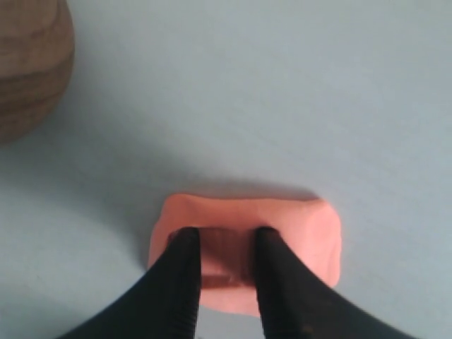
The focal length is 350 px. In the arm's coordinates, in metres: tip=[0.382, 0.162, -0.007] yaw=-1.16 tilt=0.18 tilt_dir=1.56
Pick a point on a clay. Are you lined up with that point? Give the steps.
Clay: at (304, 226)
Where the gripper would land: (229, 253)
Gap right in the image ≈ 0.024 m
Gap up in the image ≈ 0.012 m
Image right, in the arm's axes = (cos(yaw), sin(yaw)) = (cos(-1.16), sin(-1.16)) = (0.399, -0.917)
Image up, in the arm's axes = (-sin(yaw), cos(yaw)) = (0.917, 0.399)
Move = gap right × image right + gap up × image up = 0.024 × (0.399, -0.917) + 0.012 × (0.917, 0.399) = (0.021, -0.017) m
Target = tip + move = (0.382, 0.162) + (0.021, -0.017) = (0.403, 0.145) m
Distance to move = √(0.021² + (-0.017)²) = 0.027 m
Lined up (within 0.02 m)? 0.027 ≥ 0.02, so no
